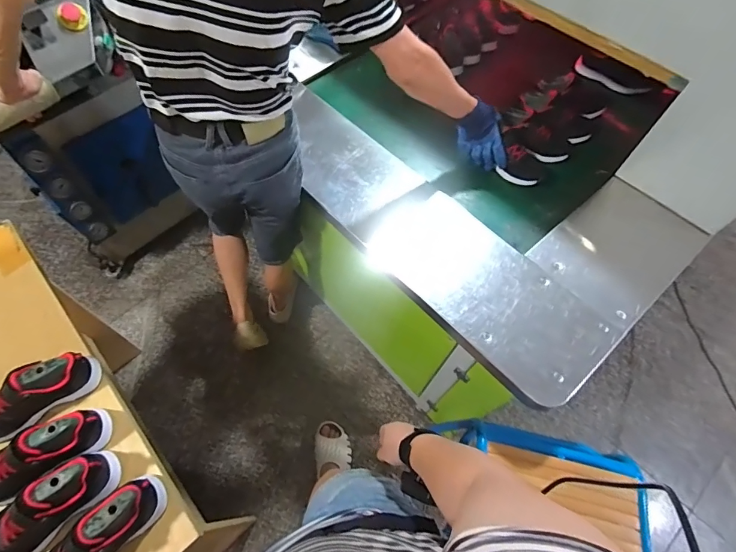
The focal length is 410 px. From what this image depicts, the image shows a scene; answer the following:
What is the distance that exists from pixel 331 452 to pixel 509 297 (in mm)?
818

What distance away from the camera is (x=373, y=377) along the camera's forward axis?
1.50 meters

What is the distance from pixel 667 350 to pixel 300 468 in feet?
4.60

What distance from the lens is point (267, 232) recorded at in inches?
40.01

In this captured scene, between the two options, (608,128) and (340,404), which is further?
(340,404)

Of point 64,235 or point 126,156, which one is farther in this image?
point 64,235

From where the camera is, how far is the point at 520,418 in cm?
150.4

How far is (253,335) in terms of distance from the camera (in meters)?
1.26

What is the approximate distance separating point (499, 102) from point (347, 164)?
2.438 ft

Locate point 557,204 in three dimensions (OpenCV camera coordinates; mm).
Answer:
(453, -172, 1035)

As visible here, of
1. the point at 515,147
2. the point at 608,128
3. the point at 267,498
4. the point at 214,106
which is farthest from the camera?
the point at 267,498

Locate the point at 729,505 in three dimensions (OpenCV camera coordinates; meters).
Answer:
(1.102, 0.708, 1.345)

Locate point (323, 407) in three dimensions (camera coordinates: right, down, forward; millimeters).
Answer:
(-159, 465, 1430)

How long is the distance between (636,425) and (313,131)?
1495 millimetres

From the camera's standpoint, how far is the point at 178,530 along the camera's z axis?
0.61 metres

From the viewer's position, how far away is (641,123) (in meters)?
1.12

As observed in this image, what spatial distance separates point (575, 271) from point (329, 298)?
897 mm

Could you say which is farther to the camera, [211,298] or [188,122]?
[211,298]

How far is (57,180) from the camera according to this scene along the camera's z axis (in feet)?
3.90

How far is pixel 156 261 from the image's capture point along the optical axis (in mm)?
1699

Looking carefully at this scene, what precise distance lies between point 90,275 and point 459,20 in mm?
1677

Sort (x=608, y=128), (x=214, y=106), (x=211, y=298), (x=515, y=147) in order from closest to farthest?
(x=214, y=106) < (x=515, y=147) < (x=608, y=128) < (x=211, y=298)

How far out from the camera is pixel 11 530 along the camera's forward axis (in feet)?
1.75
